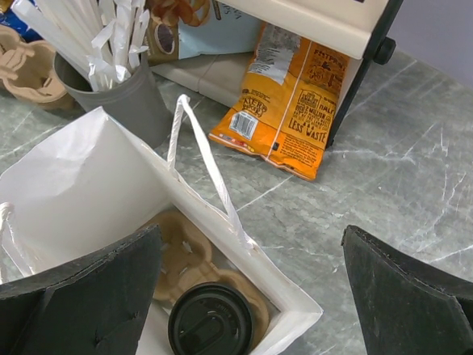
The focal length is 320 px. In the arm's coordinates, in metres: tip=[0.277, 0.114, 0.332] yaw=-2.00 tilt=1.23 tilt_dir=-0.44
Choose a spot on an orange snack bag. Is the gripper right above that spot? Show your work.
Orange snack bag: at (280, 119)
Going straight down, the gripper lands at: (255, 275)
Gap right in the picture: about 0.033 m
Gap up in the picture: about 0.232 m
Picture right, in the arm's axes = (cos(yaw), sin(yaw)) = (cos(-2.00), sin(-2.00)) = (-0.416, -0.909)
Picture up, in the arm's axes = (-sin(yaw), cos(yaw)) = (0.909, -0.416)
Move = gap right * picture right + gap up * picture up = 0.033 * (-0.416, -0.909) + 0.232 * (0.909, -0.416) = (0.197, -0.127) m
New position = tip + move = (0.277, 0.114) + (0.197, -0.127) = (0.474, -0.013) m
Distance to move = sqrt(0.197^2 + (-0.127)^2) = 0.234 m
Lined up (within 0.02 m)? 0.234 >= 0.02, so no
